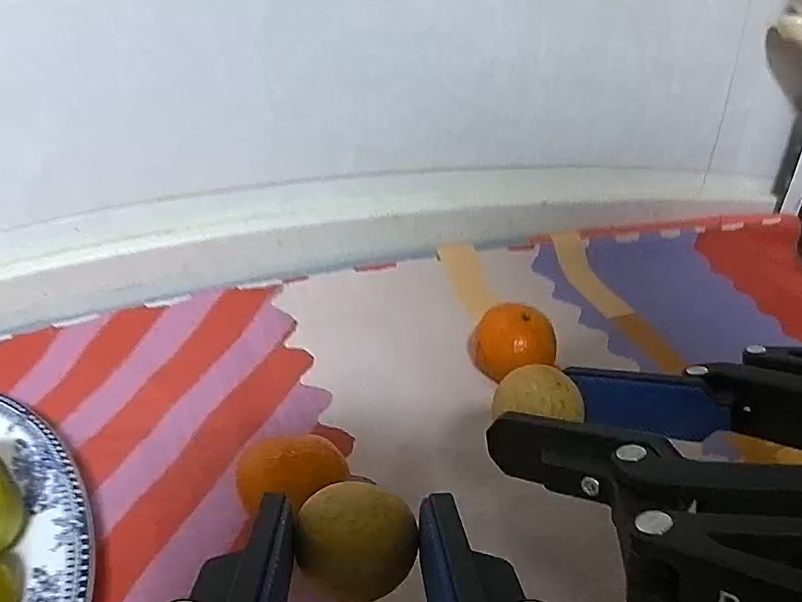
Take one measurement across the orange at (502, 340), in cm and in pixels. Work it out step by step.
Physical span ≈ 4.1 cm
Edges: (469, 352), (550, 325)
Apparent span = √((550 − 469)² + (352 − 325)²) = 85 px
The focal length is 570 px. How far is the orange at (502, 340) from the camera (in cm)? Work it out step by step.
Depth = focal length × physical span / apparent span = 570 × 4.1 / 85 = 27.5 cm
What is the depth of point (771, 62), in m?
0.342
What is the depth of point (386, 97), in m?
0.283
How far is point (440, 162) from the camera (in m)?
0.321
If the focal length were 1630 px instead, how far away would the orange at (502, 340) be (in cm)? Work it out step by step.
Depth = focal length × physical span / apparent span = 1630 × 4.1 / 85 = 78.6 cm
